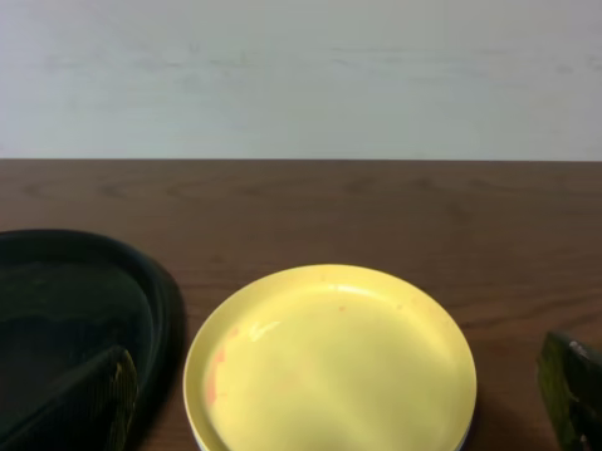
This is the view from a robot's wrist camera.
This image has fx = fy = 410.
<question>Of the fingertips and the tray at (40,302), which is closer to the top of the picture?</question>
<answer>The tray at (40,302).</answer>
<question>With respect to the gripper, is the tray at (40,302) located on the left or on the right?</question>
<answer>Left.</answer>
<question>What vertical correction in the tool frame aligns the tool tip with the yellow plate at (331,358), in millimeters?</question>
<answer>134 mm down.</answer>
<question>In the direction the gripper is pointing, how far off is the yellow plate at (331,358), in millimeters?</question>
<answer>151 mm.</answer>
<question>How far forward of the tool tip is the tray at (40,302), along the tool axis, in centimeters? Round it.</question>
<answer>22 cm.</answer>
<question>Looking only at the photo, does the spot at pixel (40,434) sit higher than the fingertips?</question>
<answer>No.</answer>
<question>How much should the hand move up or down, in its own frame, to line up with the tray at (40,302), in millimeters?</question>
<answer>137 mm down.</answer>
